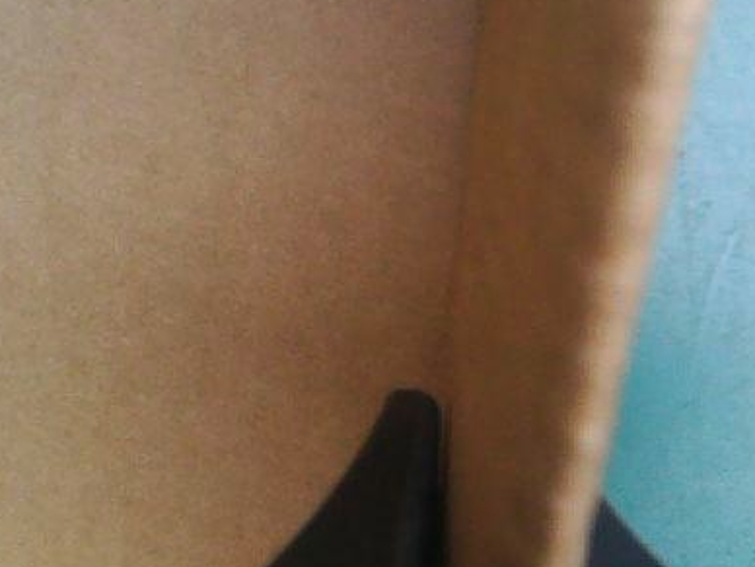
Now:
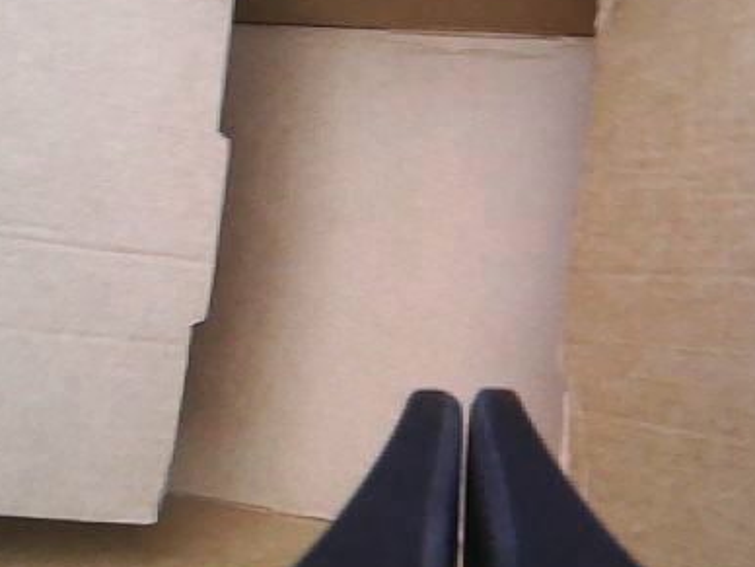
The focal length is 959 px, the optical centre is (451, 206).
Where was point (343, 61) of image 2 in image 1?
out of view
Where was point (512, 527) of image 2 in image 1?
on the gripper
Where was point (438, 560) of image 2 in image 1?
on the gripper
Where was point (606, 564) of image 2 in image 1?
on the gripper
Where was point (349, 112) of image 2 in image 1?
out of view
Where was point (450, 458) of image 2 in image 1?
on the gripper
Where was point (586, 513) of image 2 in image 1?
on the gripper
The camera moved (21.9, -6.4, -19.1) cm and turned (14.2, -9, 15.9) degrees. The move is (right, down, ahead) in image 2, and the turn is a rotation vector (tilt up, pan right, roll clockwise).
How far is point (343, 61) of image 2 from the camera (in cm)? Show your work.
Same point in image 1: out of view, so can't triangulate
Depth by eye ≈ 35.4 cm
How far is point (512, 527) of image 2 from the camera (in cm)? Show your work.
Same point in image 1: it moves with the camera, so can't triangulate
Depth by eye ≈ 8.6 cm
